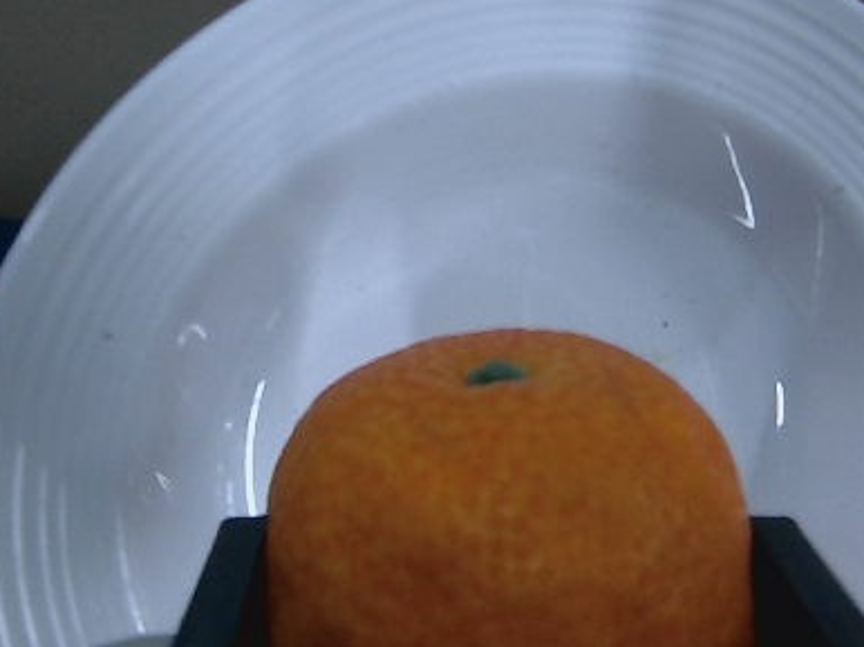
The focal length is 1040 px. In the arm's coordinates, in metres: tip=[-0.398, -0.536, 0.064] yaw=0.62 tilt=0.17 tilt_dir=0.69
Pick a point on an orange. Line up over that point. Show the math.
Orange: at (511, 536)
Spot straight below the gripper: (500, 566)
Gap right in the image ≈ -0.005 m
Gap up in the image ≈ 0.017 m
Image right, in the arm's axes = (cos(yaw), sin(yaw)) = (cos(0.62), sin(0.62)) = (0.814, 0.581)
Image up, in the arm's axes = (-sin(yaw), cos(yaw)) = (-0.581, 0.814)
Move = gap right × image right + gap up × image up = -0.005 × (0.814, 0.581) + 0.017 × (-0.581, 0.814) = (-0.014, 0.011) m
Goal = tip + move = (-0.398, -0.536) + (-0.014, 0.011) = (-0.412, -0.525) m
Distance to move = √((-0.014)² + 0.011²) = 0.018 m
Lined up to begin with (within 0.02 m)? 0.018 < 0.02, so yes
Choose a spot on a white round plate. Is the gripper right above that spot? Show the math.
White round plate: at (621, 128)
Spot straight below the gripper: (500, 566)
Gap right in the image ≈ 0.036 m
Gap up in the image ≈ 0.065 m
Image right, in the arm's axes = (cos(yaw), sin(yaw)) = (cos(0.62), sin(0.62)) = (0.814, 0.581)
Image up, in the arm's axes = (-sin(yaw), cos(yaw)) = (-0.581, 0.814)
Move = gap right × image right + gap up × image up = 0.036 × (0.814, 0.581) + 0.065 × (-0.581, 0.814) = (-0.008, 0.074) m
Goal = tip + move = (-0.398, -0.536) + (-0.008, 0.074) = (-0.406, -0.462) m
Distance to move = √((-0.008)² + 0.074²) = 0.074 m
Lined up (within 0.02 m)? 0.074 ≥ 0.02, so no
